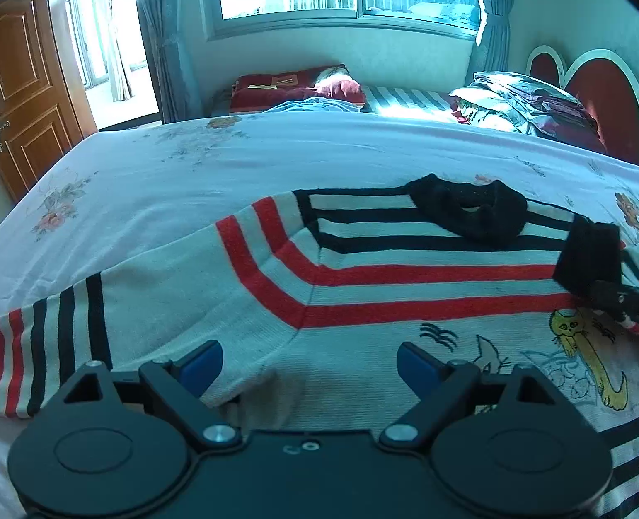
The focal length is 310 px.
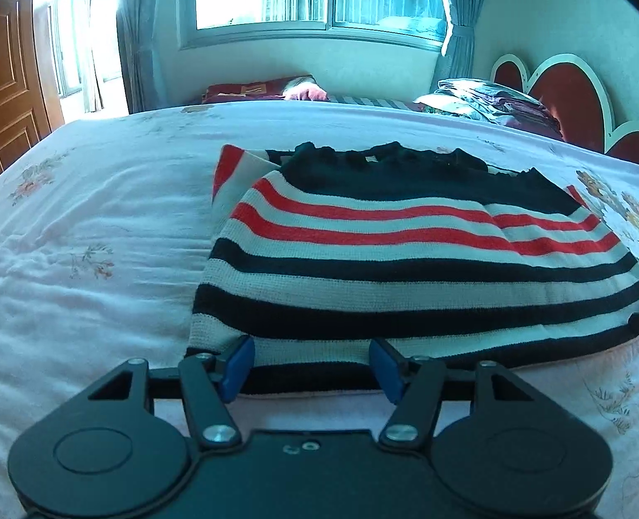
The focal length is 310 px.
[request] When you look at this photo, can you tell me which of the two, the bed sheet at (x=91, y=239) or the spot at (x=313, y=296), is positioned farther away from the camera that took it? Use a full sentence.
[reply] Seen from the camera, of the bed sheet at (x=91, y=239) and the spot at (x=313, y=296) the further one is the bed sheet at (x=91, y=239).
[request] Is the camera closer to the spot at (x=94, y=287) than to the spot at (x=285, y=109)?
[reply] yes
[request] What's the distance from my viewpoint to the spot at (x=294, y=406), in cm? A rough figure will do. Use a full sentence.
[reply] Looking through the camera, the spot at (x=294, y=406) is about 14 centimetres away.
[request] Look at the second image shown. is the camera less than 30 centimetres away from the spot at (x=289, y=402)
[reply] yes
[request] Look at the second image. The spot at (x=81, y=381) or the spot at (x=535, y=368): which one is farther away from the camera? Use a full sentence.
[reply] Between the spot at (x=81, y=381) and the spot at (x=535, y=368), the one lying at greater depth is the spot at (x=535, y=368).
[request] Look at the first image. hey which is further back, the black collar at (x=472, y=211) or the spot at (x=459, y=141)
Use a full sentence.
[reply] Of the black collar at (x=472, y=211) and the spot at (x=459, y=141), the more remote from the camera is the spot at (x=459, y=141).
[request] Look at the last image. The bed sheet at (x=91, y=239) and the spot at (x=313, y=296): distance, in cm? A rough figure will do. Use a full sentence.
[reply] The distance of the bed sheet at (x=91, y=239) from the spot at (x=313, y=296) is about 21 centimetres.
